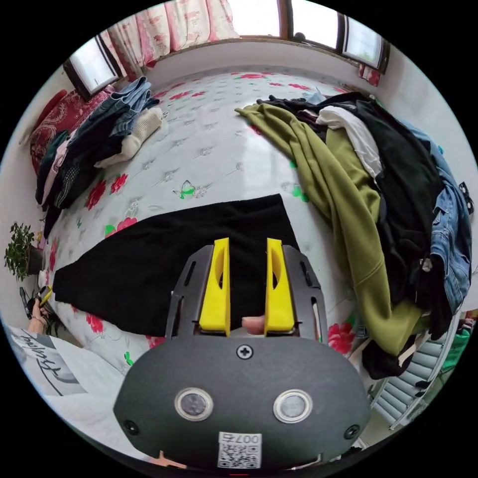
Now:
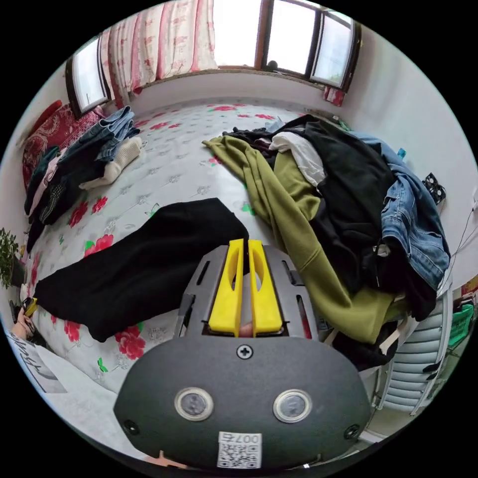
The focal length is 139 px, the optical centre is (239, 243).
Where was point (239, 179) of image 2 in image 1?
[285, 155]
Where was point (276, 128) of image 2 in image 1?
[317, 100]
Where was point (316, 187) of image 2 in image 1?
[374, 179]
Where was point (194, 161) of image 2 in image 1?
[228, 131]
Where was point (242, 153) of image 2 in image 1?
[286, 125]
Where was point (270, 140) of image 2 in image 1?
[316, 113]
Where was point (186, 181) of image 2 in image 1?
[221, 155]
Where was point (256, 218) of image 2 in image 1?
[308, 206]
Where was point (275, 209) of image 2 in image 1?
[337, 201]
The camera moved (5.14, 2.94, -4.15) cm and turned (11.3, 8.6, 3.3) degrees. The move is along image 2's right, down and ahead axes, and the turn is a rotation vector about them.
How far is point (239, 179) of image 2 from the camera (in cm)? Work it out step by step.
Same point in image 1: (285, 155)
Lens distortion: too large to triangulate
Estimated depth ≈ 36.4 cm
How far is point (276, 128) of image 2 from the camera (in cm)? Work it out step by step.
Same point in image 1: (317, 100)
Lens distortion: too large to triangulate
Estimated depth ≈ 50.9 cm
